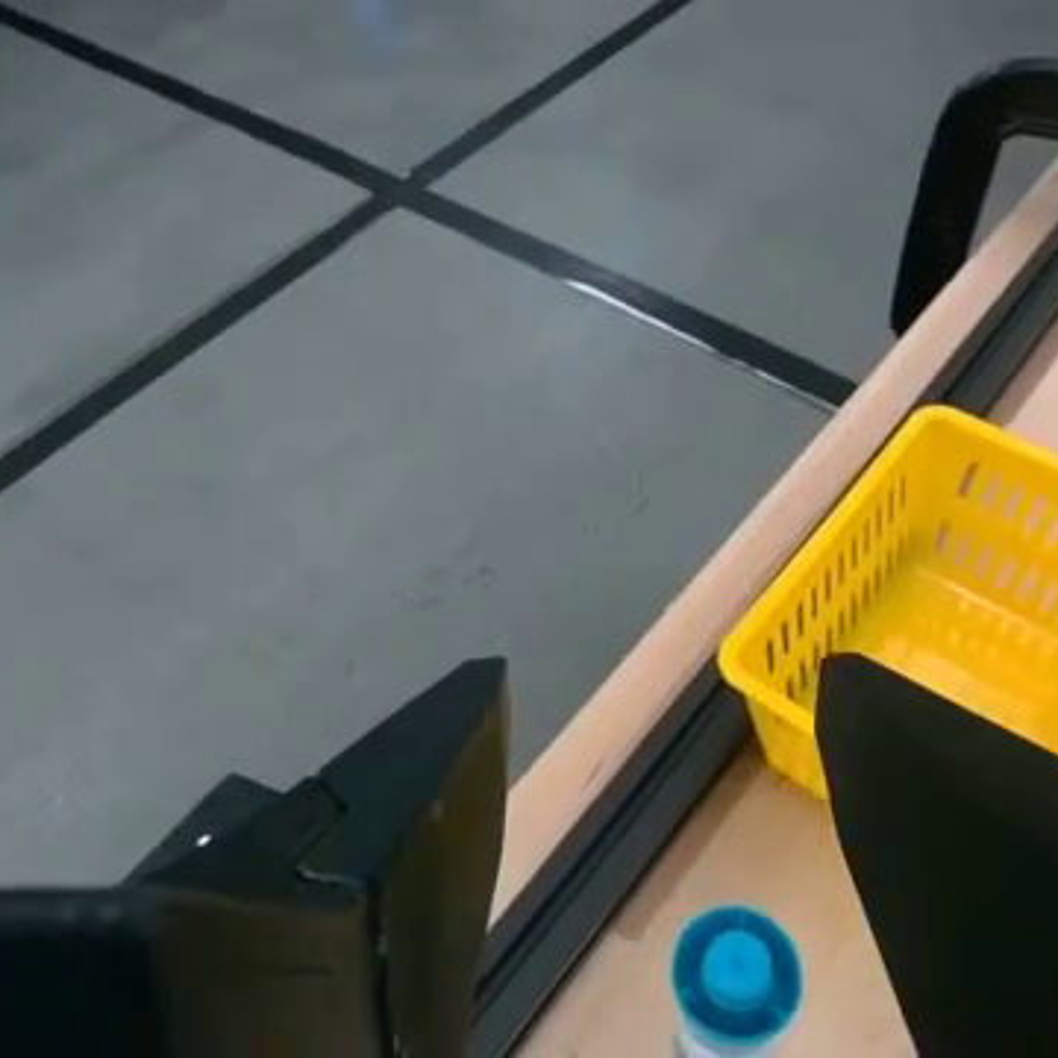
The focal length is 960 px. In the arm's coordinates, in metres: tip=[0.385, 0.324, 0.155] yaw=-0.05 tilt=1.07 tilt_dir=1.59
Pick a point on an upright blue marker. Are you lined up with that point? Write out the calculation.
Upright blue marker: at (736, 971)
Where the gripper would land if lowered vertically: (714, 1044)
Offset right in the picture ≈ 0.005 m
Offset up in the picture ≈ -0.018 m (measured in the arm's xy plane; from this camera angle, the point appears above the landing spot)
Picture right, in the arm's axes = (cos(yaw), sin(yaw)) = (cos(-0.05), sin(-0.05)) = (0.999, -0.050)
Picture up, in the arm's axes = (-sin(yaw), cos(yaw)) = (0.050, 0.999)
Move = offset right × picture right + offset up × picture up = 0.005 × (0.999, -0.050) + (-0.018) × (0.050, 0.999) = (0.004, -0.018) m
New position = tip + move = (0.385, 0.324) + (0.004, -0.018) = (0.389, 0.306) m
Distance to move = √(0.004² + (-0.018)²) = 0.018 m
Lined up (within 0.02 m)? 0.018 < 0.02, so yes
